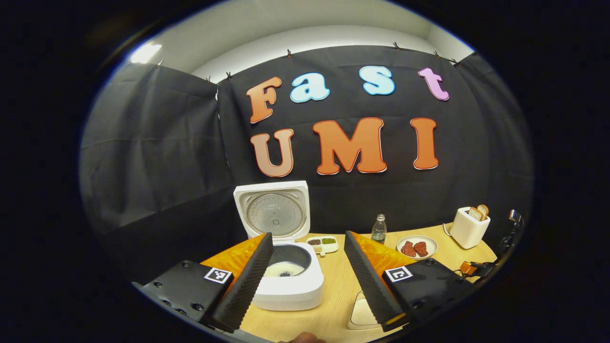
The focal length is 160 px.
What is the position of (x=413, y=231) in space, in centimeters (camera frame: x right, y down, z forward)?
(59.0, 35.7, 61.6)

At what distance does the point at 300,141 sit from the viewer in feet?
2.679

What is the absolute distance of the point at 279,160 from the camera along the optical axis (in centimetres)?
90.9

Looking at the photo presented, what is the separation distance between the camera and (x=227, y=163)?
102.8cm

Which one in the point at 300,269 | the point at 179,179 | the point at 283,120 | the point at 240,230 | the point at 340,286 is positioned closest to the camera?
the point at 340,286

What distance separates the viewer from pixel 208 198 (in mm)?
791

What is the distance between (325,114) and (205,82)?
1.086 metres

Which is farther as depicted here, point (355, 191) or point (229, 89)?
point (229, 89)

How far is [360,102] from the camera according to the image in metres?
0.648

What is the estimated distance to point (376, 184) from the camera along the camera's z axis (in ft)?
2.277

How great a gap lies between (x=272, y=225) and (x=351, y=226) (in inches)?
19.16

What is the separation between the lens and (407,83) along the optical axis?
0.531m

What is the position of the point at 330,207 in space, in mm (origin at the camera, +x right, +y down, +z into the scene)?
(142, 213, 812)

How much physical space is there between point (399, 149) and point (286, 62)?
950mm

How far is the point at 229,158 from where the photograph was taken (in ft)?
3.433

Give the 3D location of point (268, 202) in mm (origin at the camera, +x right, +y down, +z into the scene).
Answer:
(-117, 104, 468)

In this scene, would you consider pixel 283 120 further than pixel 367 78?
Yes

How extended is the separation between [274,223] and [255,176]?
0.634 meters

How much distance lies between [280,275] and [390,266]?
530 millimetres

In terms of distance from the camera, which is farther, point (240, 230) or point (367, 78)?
point (240, 230)

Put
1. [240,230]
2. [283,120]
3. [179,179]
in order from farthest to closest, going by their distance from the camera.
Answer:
1. [240,230]
2. [283,120]
3. [179,179]

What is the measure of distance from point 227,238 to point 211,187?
42.8cm

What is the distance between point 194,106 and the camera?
771 millimetres
